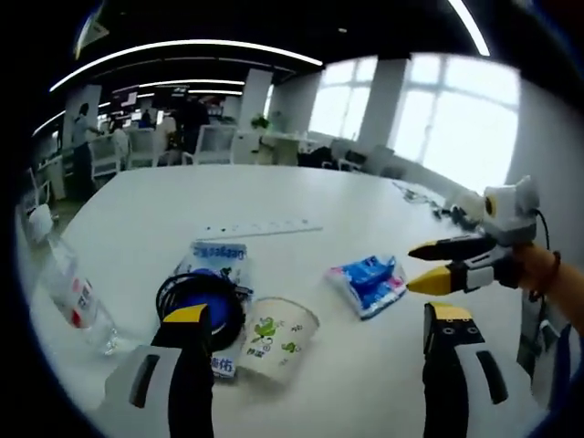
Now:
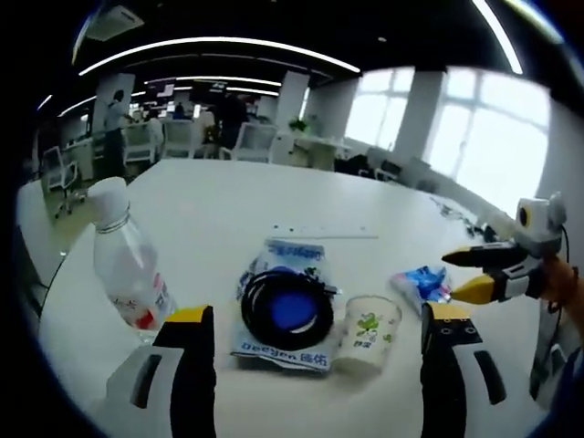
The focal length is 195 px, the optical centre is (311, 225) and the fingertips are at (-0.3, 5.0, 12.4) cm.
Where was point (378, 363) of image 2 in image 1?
[276, 375]
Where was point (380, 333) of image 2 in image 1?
[278, 341]
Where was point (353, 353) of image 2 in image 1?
[245, 362]
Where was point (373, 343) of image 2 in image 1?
[267, 352]
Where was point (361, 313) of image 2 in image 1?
[260, 317]
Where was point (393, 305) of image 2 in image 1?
[301, 308]
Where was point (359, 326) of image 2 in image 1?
[255, 331]
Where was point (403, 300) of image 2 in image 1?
[339, 297]
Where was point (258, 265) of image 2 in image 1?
[181, 269]
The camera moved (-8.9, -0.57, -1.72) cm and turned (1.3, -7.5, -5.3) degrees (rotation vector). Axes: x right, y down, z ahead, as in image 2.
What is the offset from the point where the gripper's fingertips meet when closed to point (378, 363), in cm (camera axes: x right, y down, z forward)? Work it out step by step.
Same point in image 1: (276, 375)
Lens distortion: too large to triangulate
Depth ≈ 14.3 cm
Right of the camera ≈ 6.4 cm
Down from the camera ≈ 13.2 cm
Offset = (right, down, depth) − fingertips = (6.4, 13.2, 14.3) − (-0.3, 5.0, 12.4) = (6.7, 8.2, 1.9) cm
Would closing now pinch that exact spot? no
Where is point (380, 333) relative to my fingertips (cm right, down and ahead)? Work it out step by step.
Same point in image 1: (278, 341)
Lens distortion: too large to triangulate
Depth ≈ 16.6 cm
Right of the camera ≈ 7.1 cm
Down from the camera ≈ 10.9 cm
Offset = (right, down, depth) − fingertips = (7.1, 10.9, 16.6) − (-0.3, 5.0, 12.4) = (7.4, 5.9, 4.2) cm
Would closing now pinch that exact spot? no
